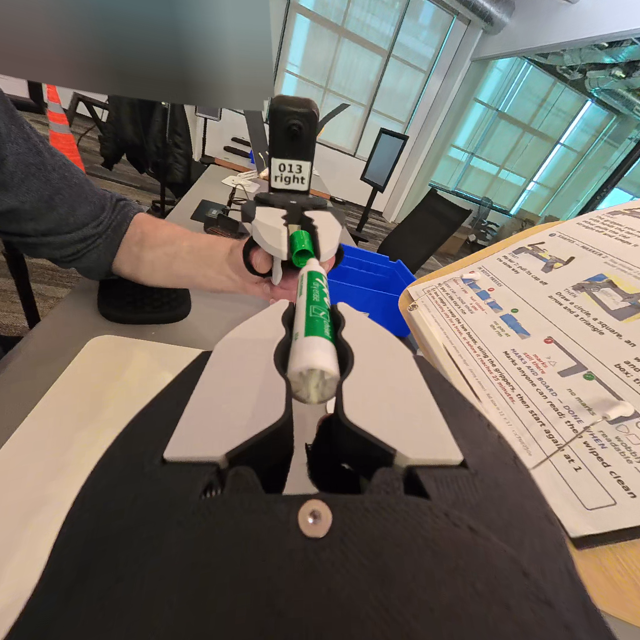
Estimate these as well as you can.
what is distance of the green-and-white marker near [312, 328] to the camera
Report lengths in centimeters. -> 10.3
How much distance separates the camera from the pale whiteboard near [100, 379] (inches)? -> 12.7
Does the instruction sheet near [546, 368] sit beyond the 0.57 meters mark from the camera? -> No.
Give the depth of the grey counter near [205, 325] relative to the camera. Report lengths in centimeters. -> 45.3
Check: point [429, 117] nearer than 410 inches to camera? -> Yes.
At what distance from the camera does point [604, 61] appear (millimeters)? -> 3411
